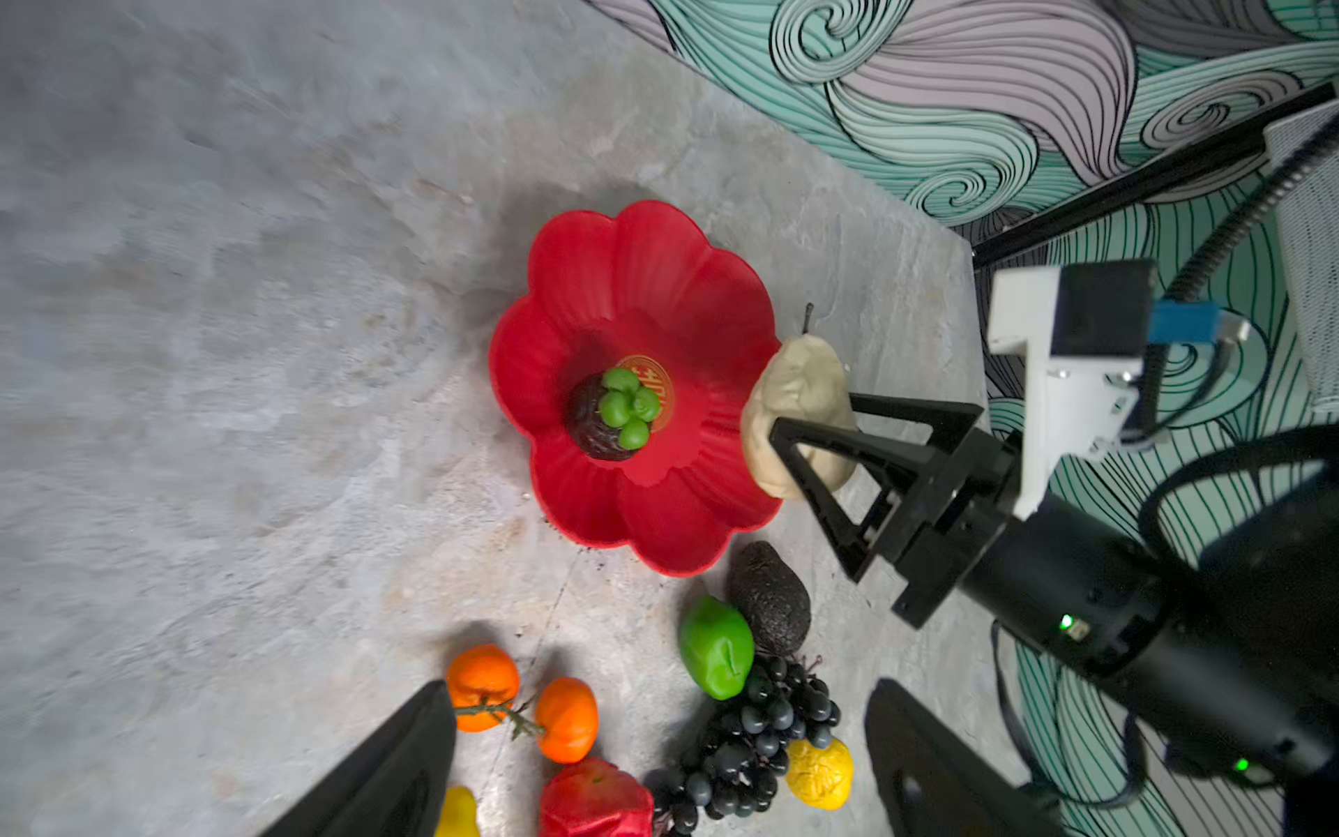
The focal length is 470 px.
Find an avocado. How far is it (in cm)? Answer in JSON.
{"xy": [764, 588], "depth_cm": 36.2}
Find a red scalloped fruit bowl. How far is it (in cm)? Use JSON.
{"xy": [644, 300], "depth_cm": 38.7}
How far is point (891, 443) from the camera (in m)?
0.199
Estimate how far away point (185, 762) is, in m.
0.221
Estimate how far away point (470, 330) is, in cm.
31.8
